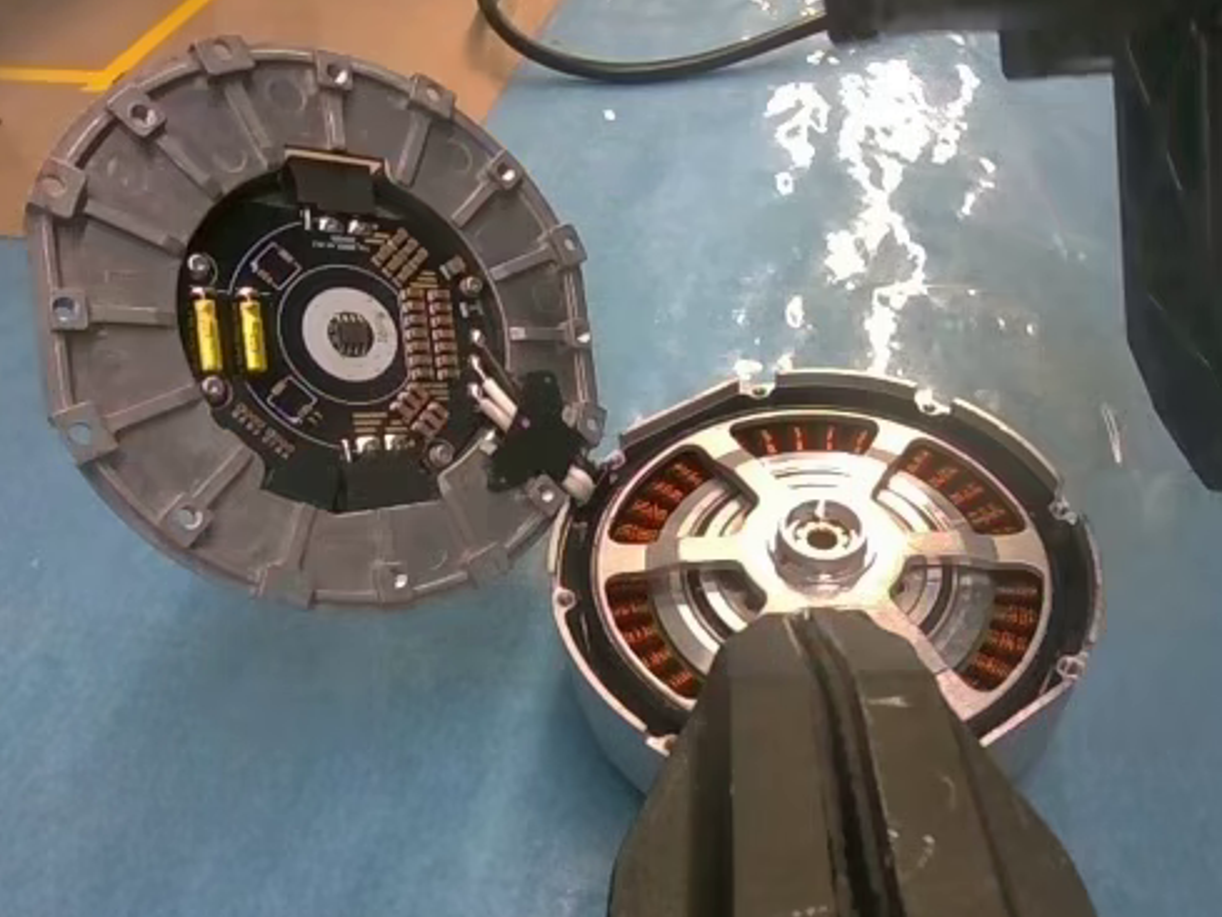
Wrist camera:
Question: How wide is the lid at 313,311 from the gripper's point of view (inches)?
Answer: 3.4 inches

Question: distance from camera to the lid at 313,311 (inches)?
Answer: 6.3 inches

